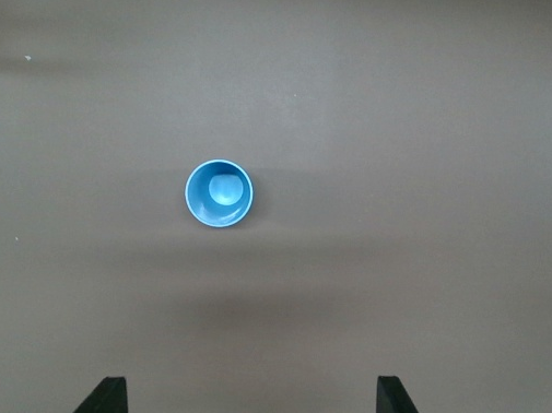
How far does the camera sit from the spot at pixel (298, 374), in m? Number only.
Answer:
0.640
What's the distance to the spot at pixel (348, 60) from the camera position, in m? Number only.
Answer:
0.577
Depth reading at the spot at pixel (419, 263), in m? Number only.
Answer:
0.624
What is the direct line distance between the spot at pixel (419, 263) and the spot at pixel (401, 153), in m? Number only.
Answer:
0.166
